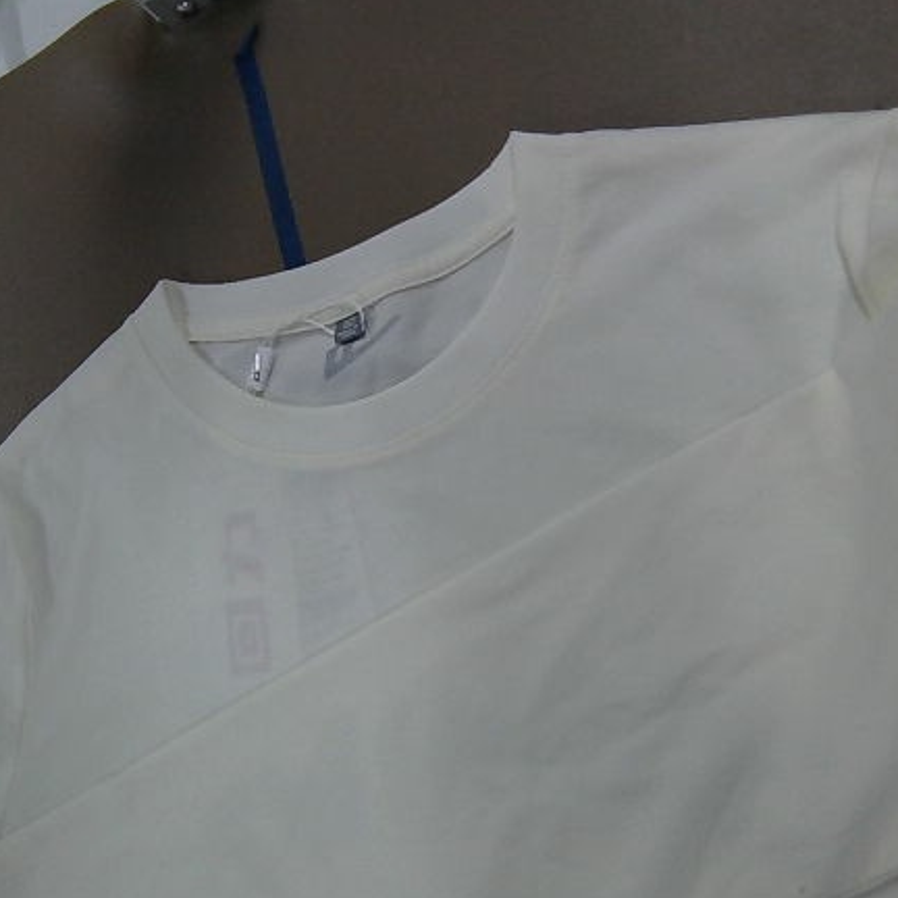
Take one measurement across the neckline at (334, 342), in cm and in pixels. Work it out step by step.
Real span ~ 17.4 cm
Endpoints: (186, 405), (561, 246)
Span in the image = sqrt((561 - 186)**2 + (405 - 246)**2) = 407 px
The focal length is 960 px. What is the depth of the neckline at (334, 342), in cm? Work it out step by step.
Depth = focal length * real span / span in the image = 960 * 17.4 / 407 = 41.0 cm
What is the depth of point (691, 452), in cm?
33.9
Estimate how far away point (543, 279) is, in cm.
37.0
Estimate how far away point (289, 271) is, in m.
0.412
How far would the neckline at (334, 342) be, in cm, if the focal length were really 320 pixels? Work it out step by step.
Depth = focal length * real span / span in the image = 320 * 17.4 / 407 = 13.7 cm
